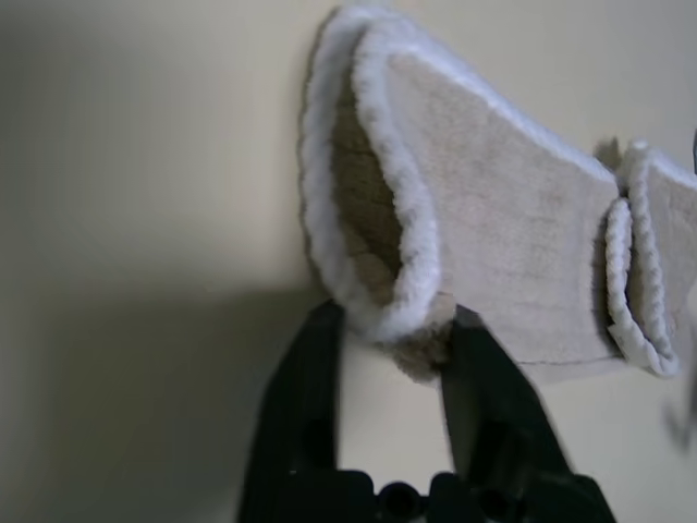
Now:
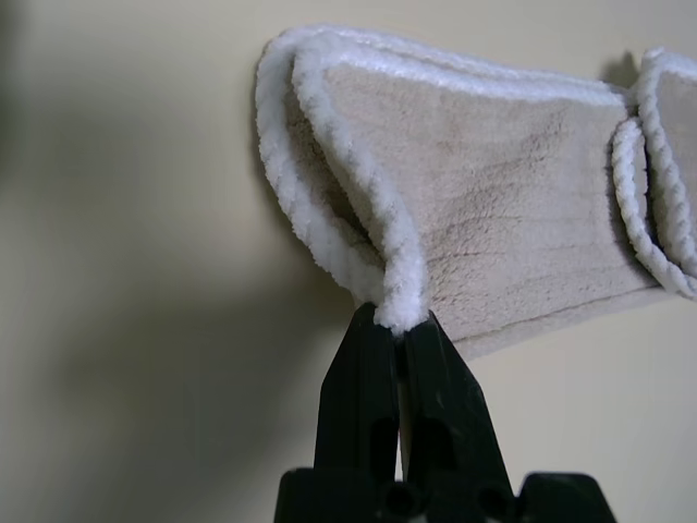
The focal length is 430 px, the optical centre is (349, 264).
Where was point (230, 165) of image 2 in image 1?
[227, 191]
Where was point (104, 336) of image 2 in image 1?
[19, 415]
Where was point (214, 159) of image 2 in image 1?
[208, 182]
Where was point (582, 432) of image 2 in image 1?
hidden
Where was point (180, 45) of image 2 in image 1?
[185, 25]
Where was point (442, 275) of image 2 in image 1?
hidden
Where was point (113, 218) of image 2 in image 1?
[59, 247]
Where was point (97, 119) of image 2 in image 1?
[55, 104]
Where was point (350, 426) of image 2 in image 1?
on the gripper
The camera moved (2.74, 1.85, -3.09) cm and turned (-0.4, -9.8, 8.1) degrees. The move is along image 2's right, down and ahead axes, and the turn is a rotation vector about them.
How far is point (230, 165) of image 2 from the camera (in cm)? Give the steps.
Same point in image 1: (227, 191)
Lens distortion: small
With the camera's turn undone = (227, 191) rotated by (0.4, 9.8, -8.1) degrees = (294, 203)
Disparity in x = 294 - 230 = 64 px
Pixels from centre = 294 - 349 = -55 px
Depth = (focal length * move right - pixels from centre * move ahead) / disparity = (430 * 2.74 - (-55) * (-3.09)) / 64 = (1178.2 - 169.95) / 64 = 1008.25 / 64 = 15.8 cm
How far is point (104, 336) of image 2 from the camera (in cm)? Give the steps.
Same point in image 1: (19, 415)
Lens distortion: small
With the camera's turn undone = (19, 415) rotated by (0.4, 9.8, -8.1) degrees = (144, 432)
Disparity in y = 432 - 336 = 96 px
Pixels from centre = 432 - 264 = 168 px
Depth = (focal length * move down - pixels from centre * move ahead) / disparity = (430 * 1.85 - 168 * (-3.09)) / 96 = (795.5 - (-519.12)) / 96 = 1314.62 / 96 = 13.7 cm
